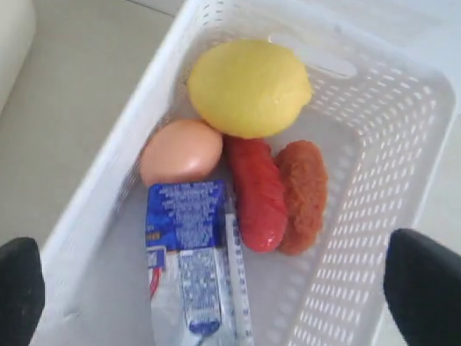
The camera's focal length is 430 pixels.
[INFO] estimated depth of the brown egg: 24.6 cm.
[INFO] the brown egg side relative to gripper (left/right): Left.
